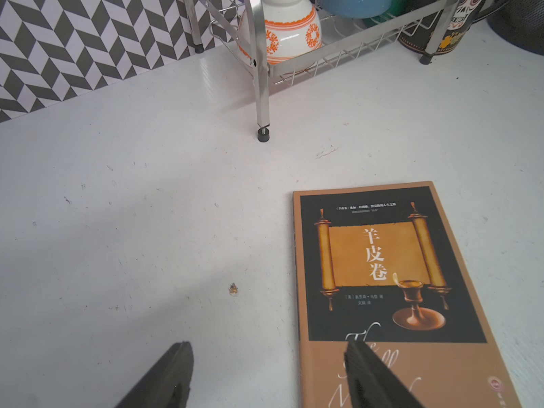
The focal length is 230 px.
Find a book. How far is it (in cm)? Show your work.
Pixel: (386, 291)
Edges: (298, 302), (476, 294)
Size in pixels = √((476 - 298)² + (302 - 294)²) = 178 px
Actual size ≈ 16.6 cm
Distance from the camera = focal length × actual size / size in pixels = 230 × 16.6 / 178 = 21.4 cm
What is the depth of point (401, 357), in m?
0.20
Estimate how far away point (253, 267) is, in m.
0.25
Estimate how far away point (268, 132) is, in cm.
31.0
